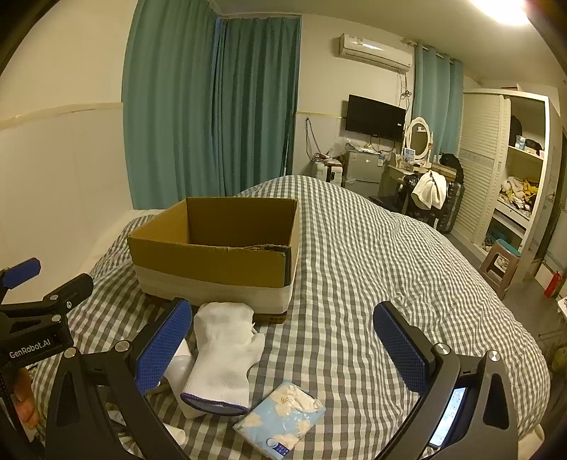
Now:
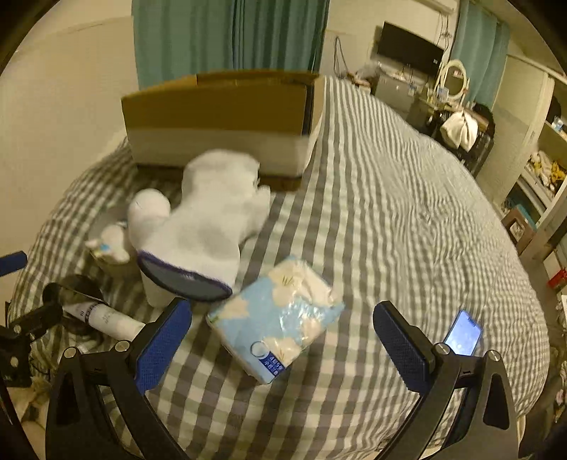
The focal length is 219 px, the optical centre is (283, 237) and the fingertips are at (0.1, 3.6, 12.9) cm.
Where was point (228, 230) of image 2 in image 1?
[239, 371]
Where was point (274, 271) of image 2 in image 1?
[274, 394]
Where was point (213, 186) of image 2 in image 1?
[221, 336]
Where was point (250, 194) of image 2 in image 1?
[250, 340]
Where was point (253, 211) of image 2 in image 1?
[254, 352]
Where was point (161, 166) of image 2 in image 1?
[167, 299]
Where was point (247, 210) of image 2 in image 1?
[249, 353]
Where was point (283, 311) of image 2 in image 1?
[284, 419]
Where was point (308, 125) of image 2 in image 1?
[288, 277]
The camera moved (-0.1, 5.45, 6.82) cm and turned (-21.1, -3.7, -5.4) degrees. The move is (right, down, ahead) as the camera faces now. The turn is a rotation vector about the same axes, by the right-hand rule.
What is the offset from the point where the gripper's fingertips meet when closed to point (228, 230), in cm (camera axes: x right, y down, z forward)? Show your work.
In image 1: (239, 371)
Lens distortion: too large to triangulate
Estimated depth ~ 14.0 cm
Right of the camera = (x - centre x) * depth / focal length = (228 - 283) * 14.0 / 219 = -3.5 cm
Down from the camera = (y - centre y) * depth / focal length = (230 - 237) * 14.0 / 219 = -0.4 cm
From the fingertips = (right, down, depth) - fingertips = (-3.5, -0.4, 14.0) - (0.1, 3.6, 12.9) = (-3.6, -4.0, 1.1) cm
Between the fingers? no
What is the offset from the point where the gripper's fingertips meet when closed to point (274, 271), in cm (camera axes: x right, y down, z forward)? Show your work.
In image 1: (274, 394)
Lens distortion: too large to triangulate
Estimated depth ~ 14.0 cm
Right of the camera = (x - centre x) * depth / focal length = (274 - 283) * 14.0 / 219 = -0.6 cm
Down from the camera = (y - centre y) * depth / focal length = (271 - 237) * 14.0 / 219 = 2.2 cm
From the fingertips = (right, down, depth) - fingertips = (-0.6, 2.2, 14.0) - (0.1, 3.6, 12.9) = (-0.7, -1.4, 1.1) cm
Between the fingers? maybe
